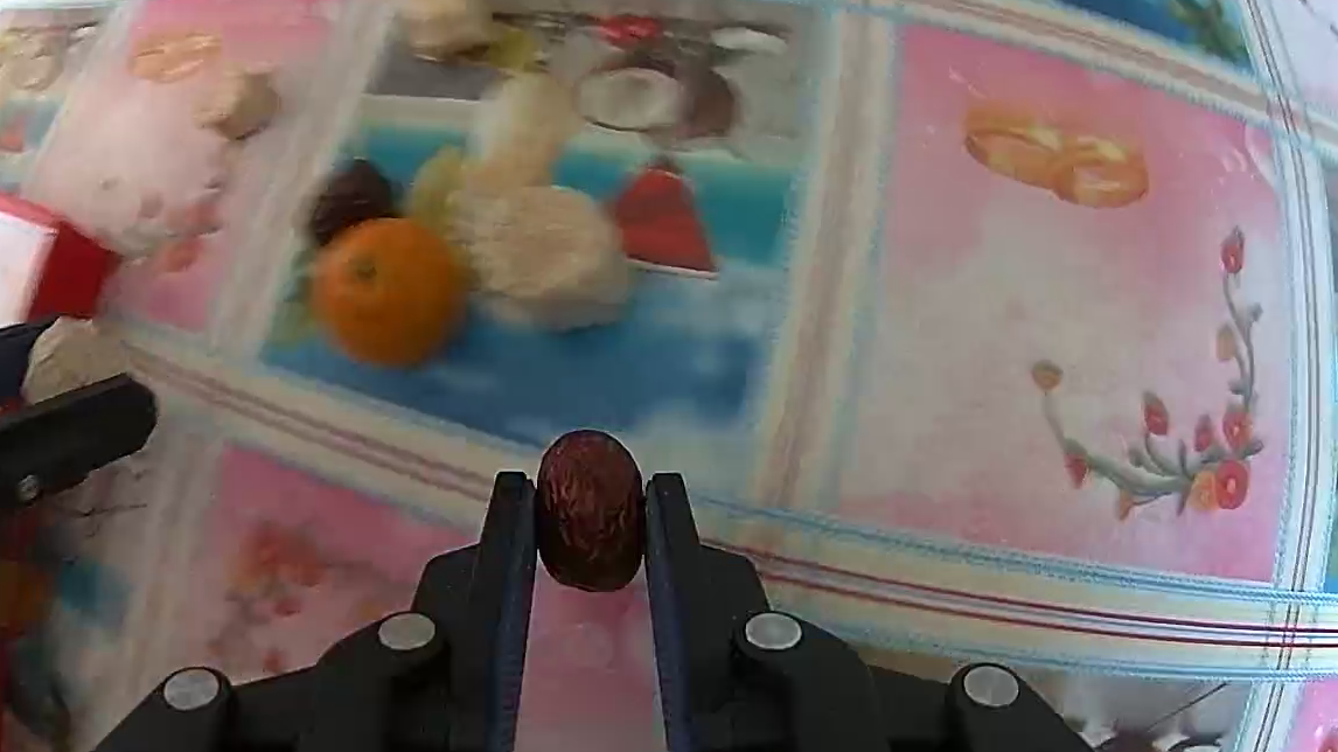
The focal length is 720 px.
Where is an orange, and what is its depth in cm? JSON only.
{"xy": [385, 284], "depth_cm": 14.4}
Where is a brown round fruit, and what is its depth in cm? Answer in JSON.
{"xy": [586, 510], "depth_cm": 11.2}
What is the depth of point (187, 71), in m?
0.221
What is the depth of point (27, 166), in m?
0.232
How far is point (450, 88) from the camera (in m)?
0.190
